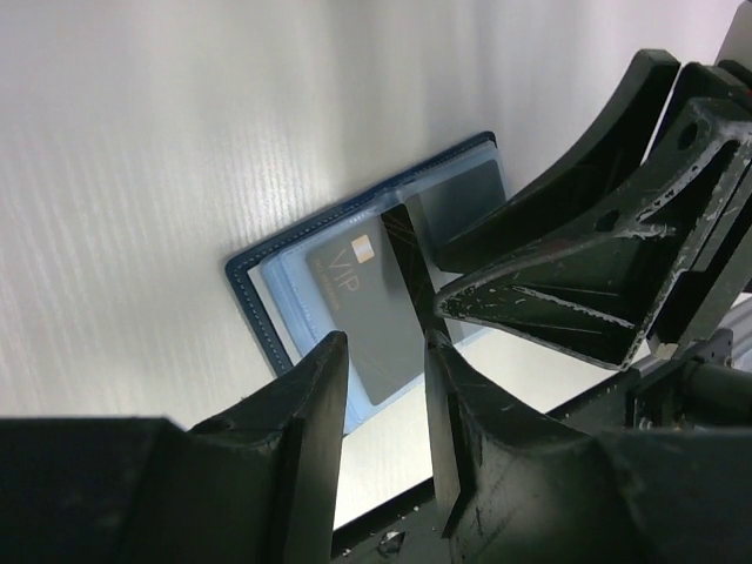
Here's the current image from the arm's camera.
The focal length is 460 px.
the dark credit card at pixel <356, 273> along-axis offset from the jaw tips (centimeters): 6.0
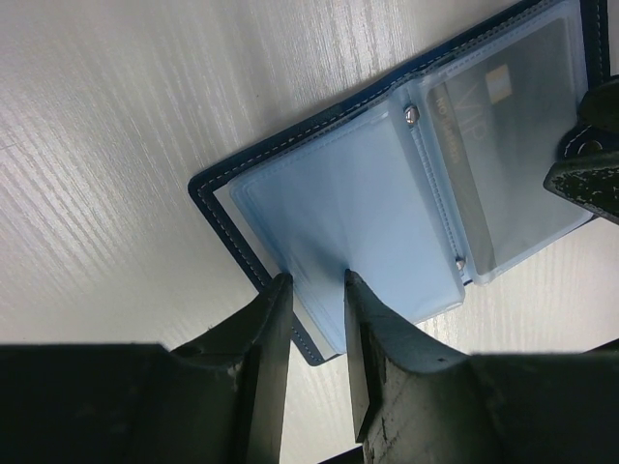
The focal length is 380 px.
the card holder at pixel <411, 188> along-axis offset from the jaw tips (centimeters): 2.0
